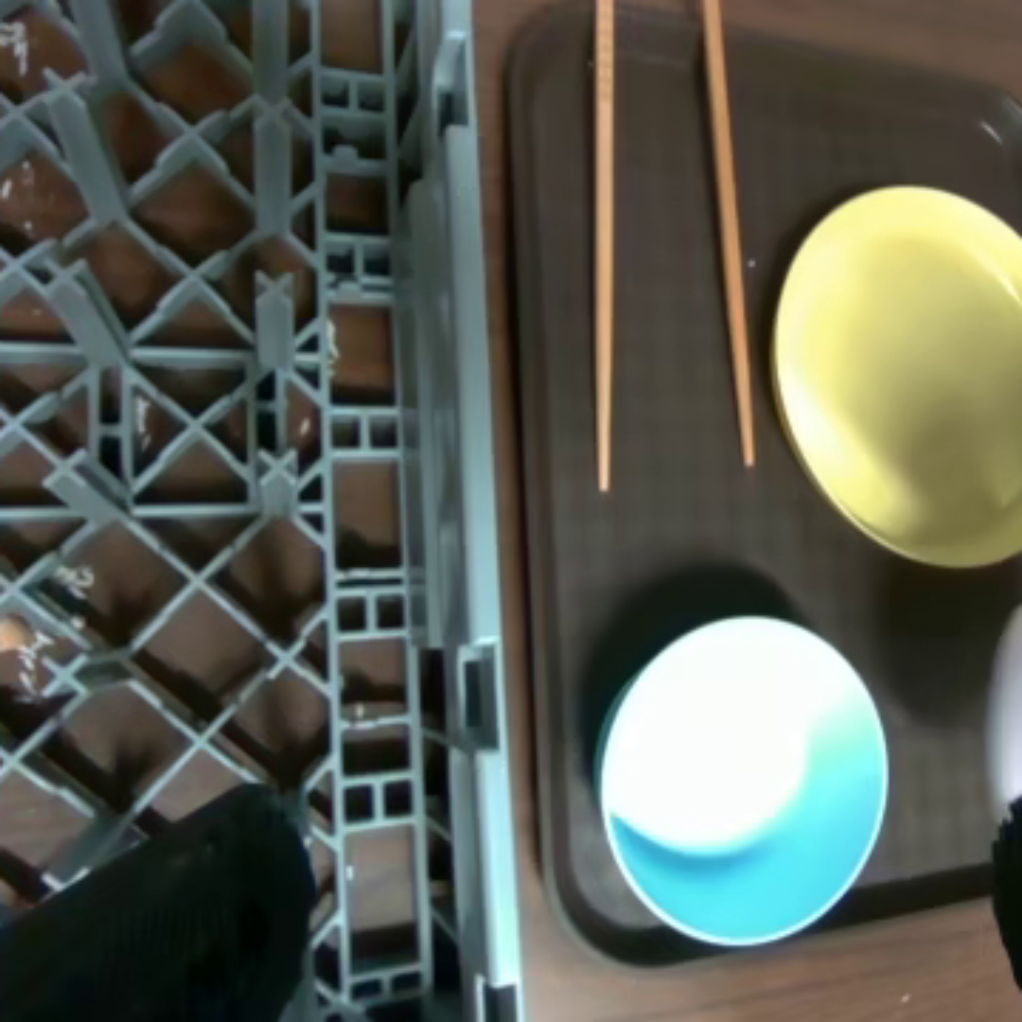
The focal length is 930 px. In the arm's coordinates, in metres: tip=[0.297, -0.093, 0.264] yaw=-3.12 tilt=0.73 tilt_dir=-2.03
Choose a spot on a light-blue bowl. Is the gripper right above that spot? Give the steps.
Light-blue bowl: pixel (742, 767)
Spot straight below the gripper: (365, 718)
Error right in the picture ≈ 0.156 m
Error up in the picture ≈ -0.021 m
Picture right, in the arm's axes = (cos(yaw), sin(yaw)) = (cos(-3.12), sin(-3.12)) = (-1.000, -0.022)
Picture up, in the arm's axes = (-sin(yaw), cos(yaw)) = (0.022, -1.000)
Move = error right * picture right + error up * picture up = 0.156 * (-1.000, -0.022) + (-0.021) * (0.022, -1.000) = (-0.156, 0.018) m
Goal = tip + move = (0.297, -0.093) + (-0.156, 0.018) = (0.141, -0.075) m
Length of the move = sqrt((-0.156)^2 + 0.018^2) = 0.157 m
Lined up (within 0.02 m)? 0.157 >= 0.02, so no
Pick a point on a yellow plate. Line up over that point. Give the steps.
Yellow plate: pixel (926, 353)
Spot straight below the gripper: (365, 718)
Error right in the picture ≈ 0.256 m
Error up in the picture ≈ 0.175 m
Picture right, in the arm's axes = (cos(yaw), sin(yaw)) = (cos(-3.12), sin(-3.12)) = (-1.000, -0.022)
Picture up, in the arm's axes = (-sin(yaw), cos(yaw)) = (0.022, -1.000)
Move = error right * picture right + error up * picture up = 0.256 * (-1.000, -0.022) + 0.175 * (0.022, -1.000) = (-0.252, -0.181) m
Goal = tip + move = (0.297, -0.093) + (-0.252, -0.181) = (0.045, -0.274) m
Length of the move = sqrt((-0.252)^2 + (-0.181)^2) = 0.310 m
Lined up to begin with (within 0.02 m)? 0.310 >= 0.02, so no
